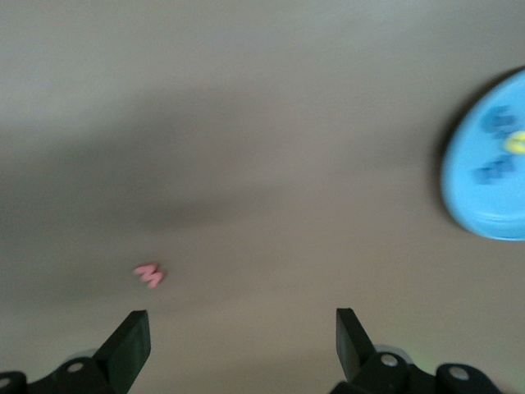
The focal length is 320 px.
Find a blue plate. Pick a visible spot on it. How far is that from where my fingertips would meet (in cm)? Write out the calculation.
Where the fingertips would meet: pixel (243, 313), depth ~ 16.4 cm
Blue plate: pixel (484, 160), depth ~ 34.9 cm
Ahead = object depth - fingertip depth = 34.9 - 16.4 = 18.5 cm
Right of the fingertips ~ 25.5 cm
Down from the fingertips ~ -10.2 cm
Total distance = sqrt(ahead**2 + right**2 + down**2) = sqrt(18.5**2 + 25.5**2 + (-10.2)**2) = 33.1 cm
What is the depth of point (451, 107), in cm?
33.0
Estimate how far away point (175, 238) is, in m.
0.39
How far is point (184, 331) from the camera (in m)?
0.46
